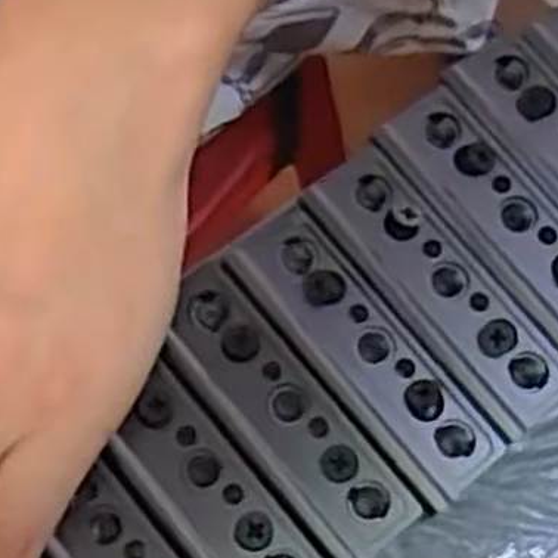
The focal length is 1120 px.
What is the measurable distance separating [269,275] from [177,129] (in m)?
0.05

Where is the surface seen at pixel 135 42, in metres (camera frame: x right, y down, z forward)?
(-0.034, -0.057, 0.279)

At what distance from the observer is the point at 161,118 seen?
285mm

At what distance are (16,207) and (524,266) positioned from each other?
135mm

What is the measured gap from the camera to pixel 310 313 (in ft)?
1.01

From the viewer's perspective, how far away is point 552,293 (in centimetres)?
30.6

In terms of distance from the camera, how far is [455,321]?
1.001 ft

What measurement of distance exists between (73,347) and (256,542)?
68 mm

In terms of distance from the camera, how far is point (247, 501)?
28.8 cm

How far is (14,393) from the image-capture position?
270mm

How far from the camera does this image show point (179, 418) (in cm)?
29.6

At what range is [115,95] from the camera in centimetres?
27.9

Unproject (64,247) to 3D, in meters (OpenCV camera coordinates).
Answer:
(-0.051, -0.007, 0.277)

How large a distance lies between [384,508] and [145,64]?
12.7 cm

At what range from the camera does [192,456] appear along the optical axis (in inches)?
11.53

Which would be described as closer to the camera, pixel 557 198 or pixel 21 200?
pixel 21 200

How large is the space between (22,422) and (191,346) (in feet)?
0.17

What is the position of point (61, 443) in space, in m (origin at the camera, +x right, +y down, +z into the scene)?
(-0.052, 0.039, 0.270)

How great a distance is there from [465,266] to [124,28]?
0.358ft
